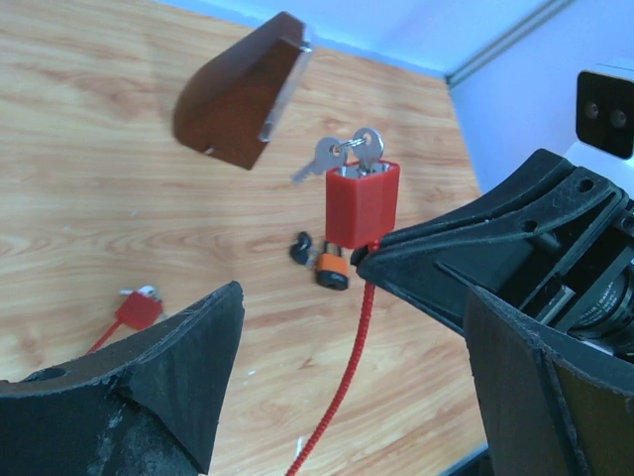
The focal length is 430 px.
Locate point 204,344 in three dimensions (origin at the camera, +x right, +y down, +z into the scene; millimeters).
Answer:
(-29, 27, 113)

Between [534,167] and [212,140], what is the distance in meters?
0.40

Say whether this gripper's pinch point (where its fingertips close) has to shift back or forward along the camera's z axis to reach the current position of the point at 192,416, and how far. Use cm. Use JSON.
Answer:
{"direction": "back", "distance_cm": 4.3}

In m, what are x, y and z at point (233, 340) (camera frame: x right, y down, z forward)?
(-0.026, 0.033, 0.140)

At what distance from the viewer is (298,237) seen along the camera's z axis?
0.58 meters

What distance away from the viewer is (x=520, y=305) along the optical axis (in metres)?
0.20

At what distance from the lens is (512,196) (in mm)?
208

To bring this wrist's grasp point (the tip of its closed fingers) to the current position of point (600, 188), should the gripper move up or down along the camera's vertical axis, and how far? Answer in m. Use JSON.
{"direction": "up", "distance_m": 0.041}

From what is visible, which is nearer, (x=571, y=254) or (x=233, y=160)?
(x=571, y=254)

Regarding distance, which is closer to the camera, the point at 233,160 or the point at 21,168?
the point at 21,168

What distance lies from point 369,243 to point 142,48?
50.0cm

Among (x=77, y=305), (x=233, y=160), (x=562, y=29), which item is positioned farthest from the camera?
(x=562, y=29)

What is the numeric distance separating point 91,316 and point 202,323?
1.228ft

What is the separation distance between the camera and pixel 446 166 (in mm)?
843

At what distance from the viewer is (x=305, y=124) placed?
665 mm

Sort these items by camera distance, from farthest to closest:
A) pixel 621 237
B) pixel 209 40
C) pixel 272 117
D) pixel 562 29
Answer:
pixel 562 29 → pixel 209 40 → pixel 272 117 → pixel 621 237

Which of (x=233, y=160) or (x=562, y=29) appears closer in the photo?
(x=233, y=160)

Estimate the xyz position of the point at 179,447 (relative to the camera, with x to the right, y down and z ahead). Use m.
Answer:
(-0.031, 0.047, 0.098)

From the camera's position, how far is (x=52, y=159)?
1.497ft

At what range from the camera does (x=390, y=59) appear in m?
0.86

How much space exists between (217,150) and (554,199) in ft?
1.42

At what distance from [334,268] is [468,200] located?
0.40 metres

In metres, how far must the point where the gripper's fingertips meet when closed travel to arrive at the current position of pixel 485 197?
0.11

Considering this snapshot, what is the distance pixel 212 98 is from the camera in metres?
0.48

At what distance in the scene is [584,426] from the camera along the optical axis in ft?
0.22

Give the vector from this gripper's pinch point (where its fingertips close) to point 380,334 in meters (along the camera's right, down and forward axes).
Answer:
(0.081, 0.122, 0.468)
